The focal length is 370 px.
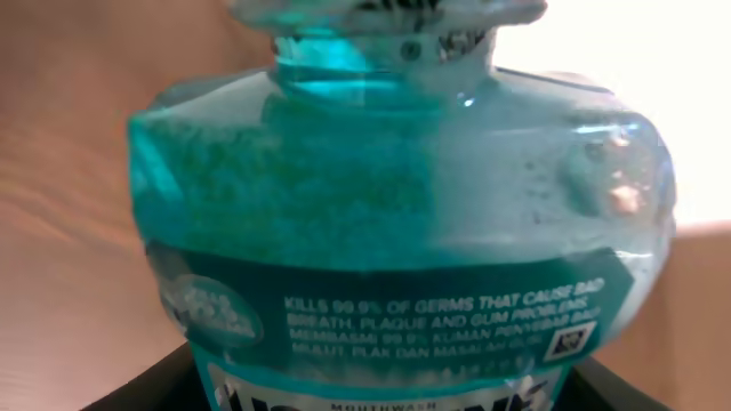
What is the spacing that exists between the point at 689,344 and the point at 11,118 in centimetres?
99.6

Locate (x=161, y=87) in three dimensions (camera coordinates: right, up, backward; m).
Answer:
(-0.184, 0.106, -0.328)

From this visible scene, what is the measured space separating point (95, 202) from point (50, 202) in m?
0.03

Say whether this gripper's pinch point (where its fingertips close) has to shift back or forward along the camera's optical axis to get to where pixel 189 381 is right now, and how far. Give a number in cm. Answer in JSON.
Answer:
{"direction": "back", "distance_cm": 2.7}

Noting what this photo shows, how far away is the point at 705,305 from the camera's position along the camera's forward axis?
2.277 feet

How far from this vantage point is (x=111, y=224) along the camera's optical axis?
291 millimetres

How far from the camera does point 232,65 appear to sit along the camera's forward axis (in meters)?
0.37

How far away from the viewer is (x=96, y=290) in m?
0.28

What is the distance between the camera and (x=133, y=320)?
0.29m

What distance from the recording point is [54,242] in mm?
270

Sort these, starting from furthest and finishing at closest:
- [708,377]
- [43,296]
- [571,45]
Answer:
[708,377]
[571,45]
[43,296]

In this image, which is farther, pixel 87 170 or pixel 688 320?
pixel 688 320

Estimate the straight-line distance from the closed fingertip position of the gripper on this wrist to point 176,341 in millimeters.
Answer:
271

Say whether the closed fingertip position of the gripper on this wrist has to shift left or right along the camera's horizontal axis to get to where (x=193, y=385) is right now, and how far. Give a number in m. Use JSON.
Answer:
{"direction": "left", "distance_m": 0.032}

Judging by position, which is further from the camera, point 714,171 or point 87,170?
point 714,171

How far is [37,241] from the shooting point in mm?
264

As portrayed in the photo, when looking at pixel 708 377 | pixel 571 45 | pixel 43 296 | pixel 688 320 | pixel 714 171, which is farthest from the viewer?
pixel 688 320

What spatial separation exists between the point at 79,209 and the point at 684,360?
92.7 cm

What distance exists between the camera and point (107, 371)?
10.82 inches

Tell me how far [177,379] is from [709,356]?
904 millimetres

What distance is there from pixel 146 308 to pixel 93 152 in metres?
0.13

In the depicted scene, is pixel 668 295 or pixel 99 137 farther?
pixel 668 295

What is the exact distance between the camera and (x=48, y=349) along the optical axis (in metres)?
0.26

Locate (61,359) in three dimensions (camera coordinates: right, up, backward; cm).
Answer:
(-21.9, -10.9, -26.1)

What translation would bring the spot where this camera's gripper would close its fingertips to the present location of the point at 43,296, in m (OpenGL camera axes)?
(-0.230, -0.031, -0.166)

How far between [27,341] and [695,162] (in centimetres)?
78.1

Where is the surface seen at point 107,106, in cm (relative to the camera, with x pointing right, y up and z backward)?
(-21.5, 8.2, -30.3)
